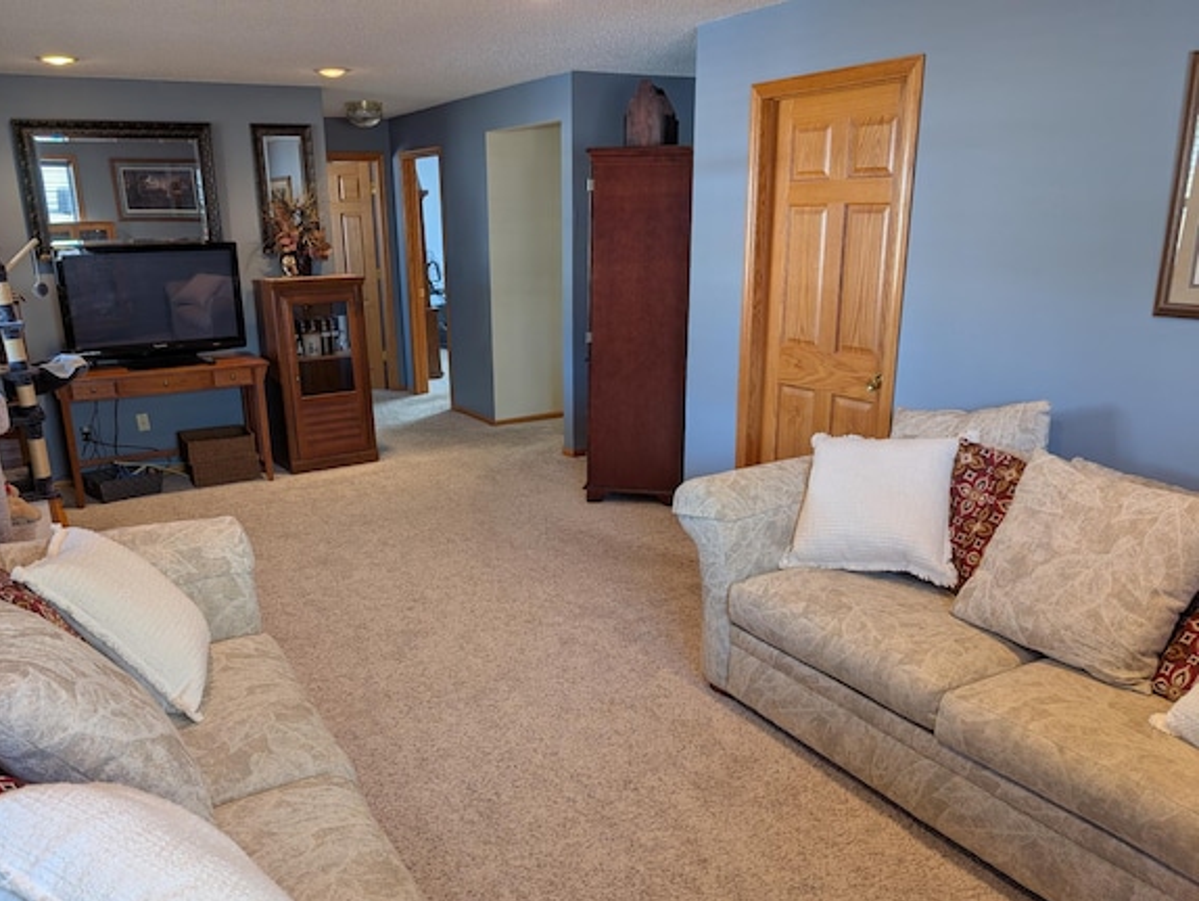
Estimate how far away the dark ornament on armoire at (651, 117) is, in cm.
465.4
